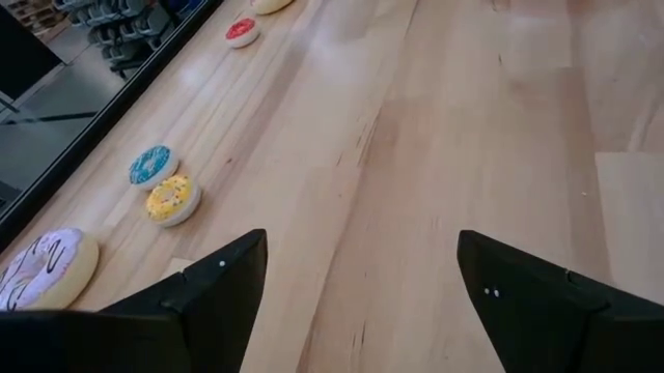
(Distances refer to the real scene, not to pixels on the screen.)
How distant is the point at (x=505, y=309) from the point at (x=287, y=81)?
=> 32.1cm
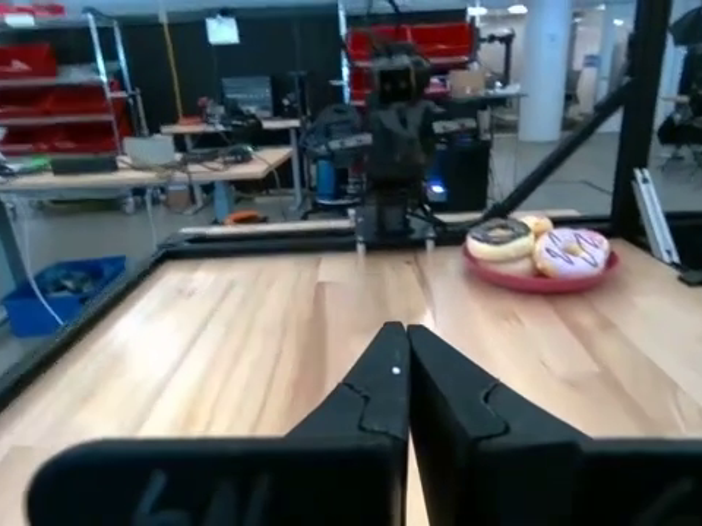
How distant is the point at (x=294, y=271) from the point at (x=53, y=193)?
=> 174.7cm
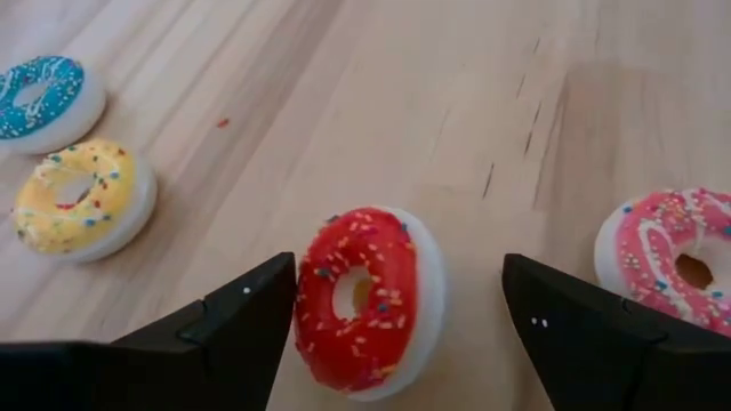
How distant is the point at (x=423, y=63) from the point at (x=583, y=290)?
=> 11.6cm
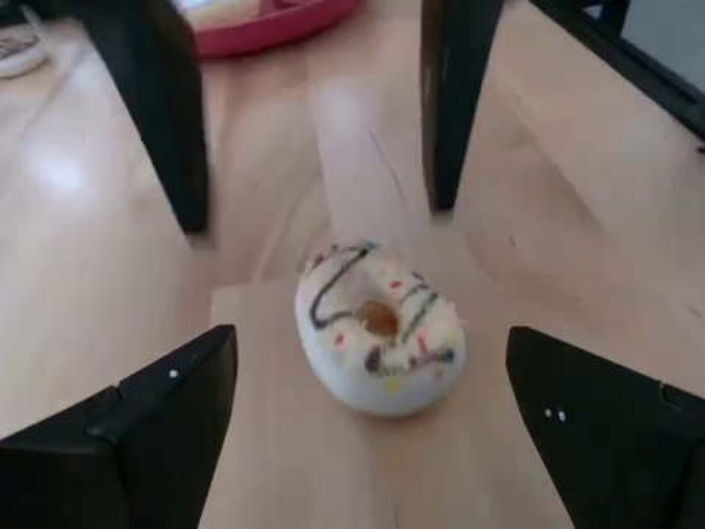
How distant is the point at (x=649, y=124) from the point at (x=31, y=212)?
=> 27.8cm
